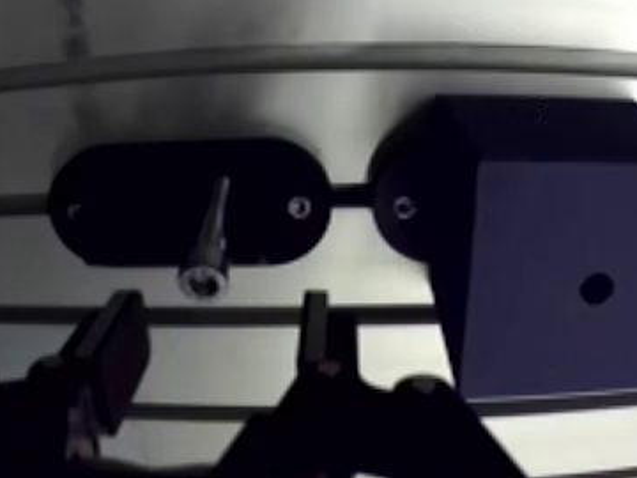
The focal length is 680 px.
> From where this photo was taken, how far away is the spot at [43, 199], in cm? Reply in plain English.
In camera coordinates, the spot at [43, 199] has a depth of 25.3 cm.
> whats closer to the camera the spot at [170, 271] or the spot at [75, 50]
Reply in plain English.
Looking at the spot at [170, 271] and the spot at [75, 50], the camera sits closer to the spot at [75, 50].
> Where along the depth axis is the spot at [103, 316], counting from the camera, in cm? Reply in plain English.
From where the picture was taken, the spot at [103, 316] is about 15.8 cm away.
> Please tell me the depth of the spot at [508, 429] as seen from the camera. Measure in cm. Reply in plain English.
The spot at [508, 429] sits 28.9 cm from the camera.
